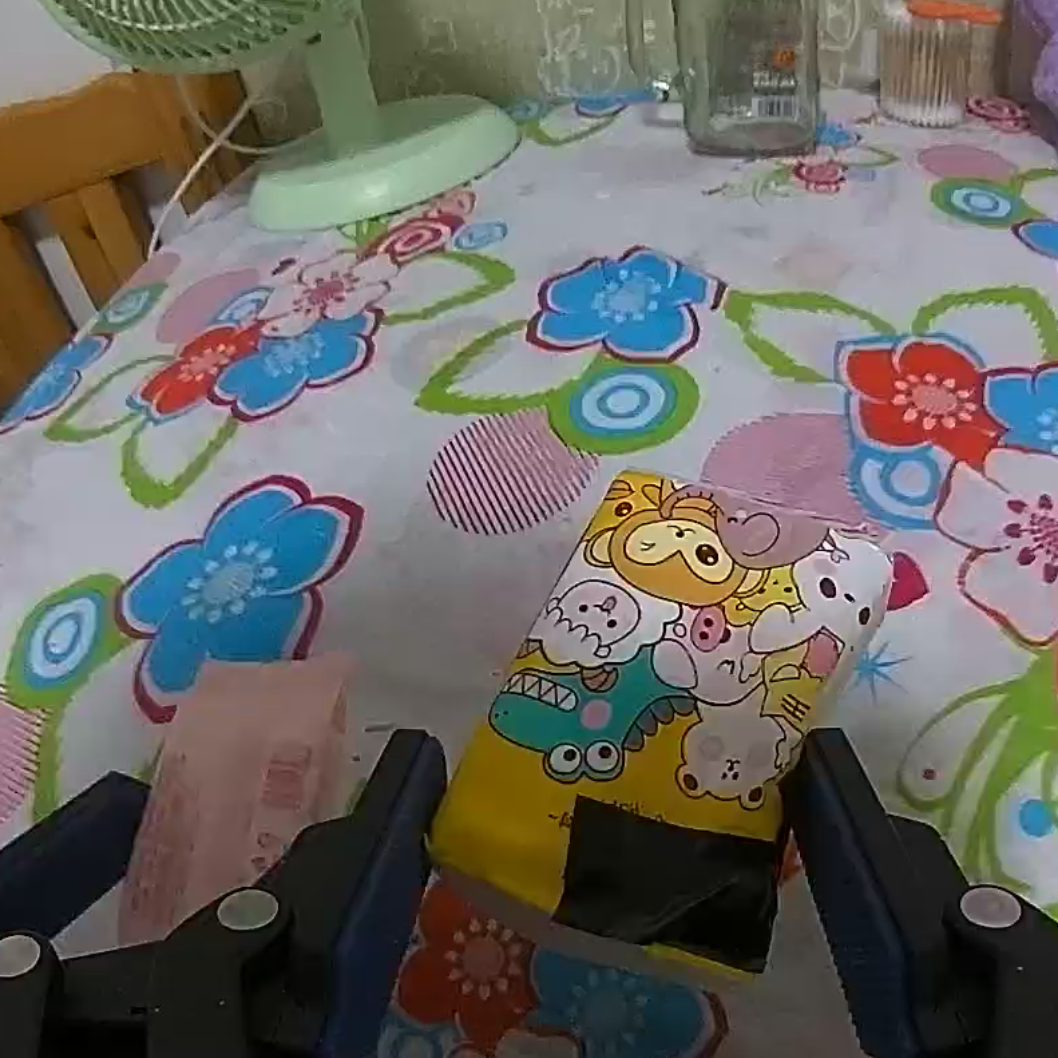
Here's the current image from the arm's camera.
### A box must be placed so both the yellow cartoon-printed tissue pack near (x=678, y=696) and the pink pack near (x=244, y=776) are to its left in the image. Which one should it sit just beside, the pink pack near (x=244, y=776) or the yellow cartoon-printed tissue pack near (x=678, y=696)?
the yellow cartoon-printed tissue pack

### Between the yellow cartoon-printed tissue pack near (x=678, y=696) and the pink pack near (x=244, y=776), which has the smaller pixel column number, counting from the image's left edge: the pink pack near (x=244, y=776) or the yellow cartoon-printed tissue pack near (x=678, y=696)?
the pink pack

